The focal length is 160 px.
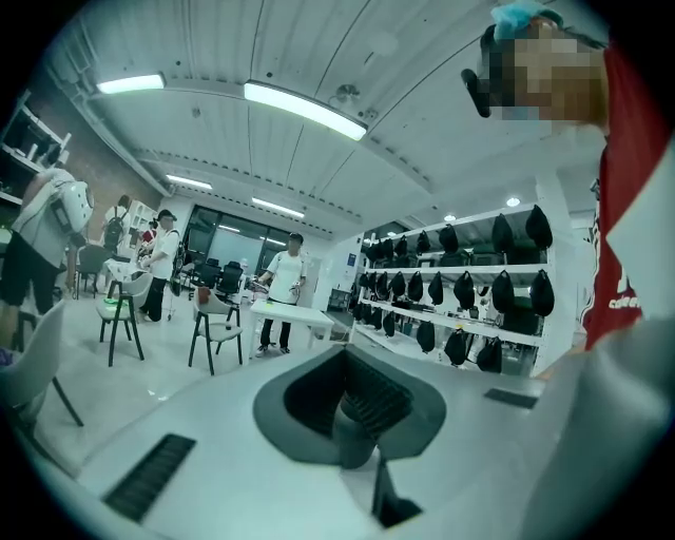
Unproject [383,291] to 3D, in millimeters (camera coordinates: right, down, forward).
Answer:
(489, 275, 1789)

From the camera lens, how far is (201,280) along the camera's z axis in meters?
3.27

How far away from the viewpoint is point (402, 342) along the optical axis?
1.65 metres

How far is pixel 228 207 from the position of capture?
3.87 meters

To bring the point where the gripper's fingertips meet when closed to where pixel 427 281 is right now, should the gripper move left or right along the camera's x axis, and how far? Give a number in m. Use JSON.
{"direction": "right", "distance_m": 0.996}

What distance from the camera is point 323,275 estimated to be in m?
4.85

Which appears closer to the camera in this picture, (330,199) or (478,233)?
(478,233)

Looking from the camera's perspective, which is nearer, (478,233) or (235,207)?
(478,233)

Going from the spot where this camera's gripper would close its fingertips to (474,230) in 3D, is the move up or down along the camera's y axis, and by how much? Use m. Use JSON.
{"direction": "up", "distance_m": 0.401}

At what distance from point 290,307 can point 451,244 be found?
1.78 m

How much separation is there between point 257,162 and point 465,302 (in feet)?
11.38

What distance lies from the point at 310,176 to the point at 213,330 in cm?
271.6

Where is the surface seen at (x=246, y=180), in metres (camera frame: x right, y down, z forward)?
(-1.918, -1.767, 2.720)

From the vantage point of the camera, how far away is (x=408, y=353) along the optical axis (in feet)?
4.28

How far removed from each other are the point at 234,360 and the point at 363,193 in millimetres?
3265

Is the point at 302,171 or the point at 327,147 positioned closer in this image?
the point at 327,147

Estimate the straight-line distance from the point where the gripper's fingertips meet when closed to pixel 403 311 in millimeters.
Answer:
1569

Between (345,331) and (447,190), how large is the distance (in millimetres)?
3224

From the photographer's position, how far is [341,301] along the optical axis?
5118mm

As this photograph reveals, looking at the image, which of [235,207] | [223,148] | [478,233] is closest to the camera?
[478,233]

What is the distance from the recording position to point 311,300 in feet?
15.31

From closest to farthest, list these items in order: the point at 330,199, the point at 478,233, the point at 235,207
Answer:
the point at 478,233, the point at 330,199, the point at 235,207

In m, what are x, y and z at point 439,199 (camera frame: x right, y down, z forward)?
(1.504, -1.042, 2.105)

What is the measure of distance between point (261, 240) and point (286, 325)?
116.00 inches

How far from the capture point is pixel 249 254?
4.11 m

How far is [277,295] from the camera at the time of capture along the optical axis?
2009 millimetres

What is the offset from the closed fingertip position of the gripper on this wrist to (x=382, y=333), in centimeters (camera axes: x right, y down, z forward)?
(49.2, 74.6, 170.0)
